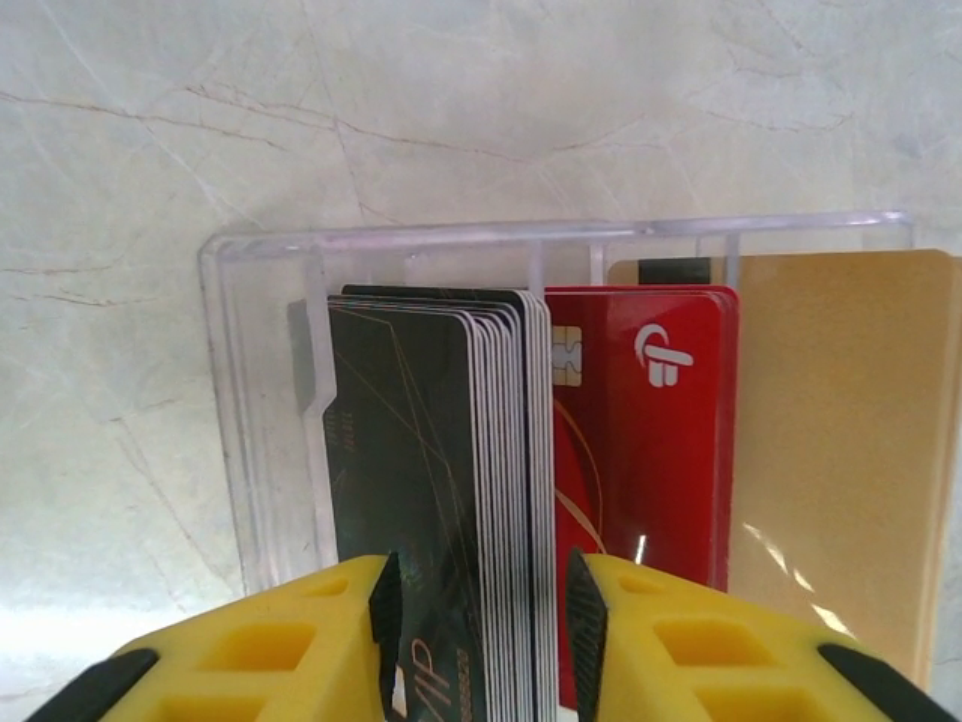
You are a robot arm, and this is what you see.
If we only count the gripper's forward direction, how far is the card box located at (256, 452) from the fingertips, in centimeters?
4.1cm.

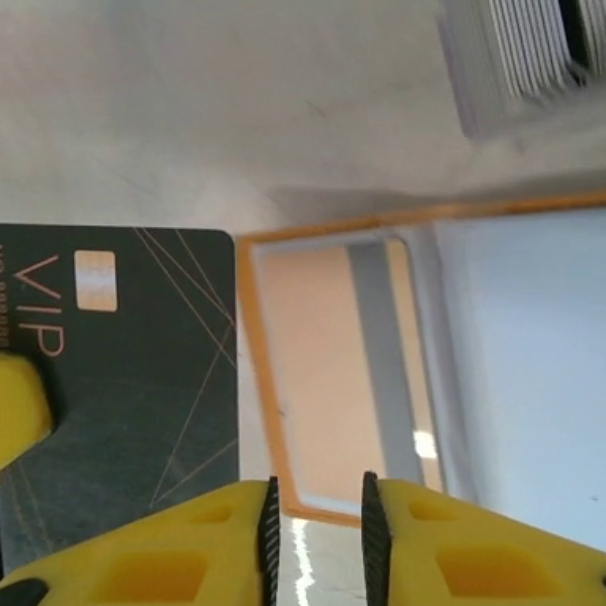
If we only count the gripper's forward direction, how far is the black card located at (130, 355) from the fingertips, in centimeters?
3.0cm.

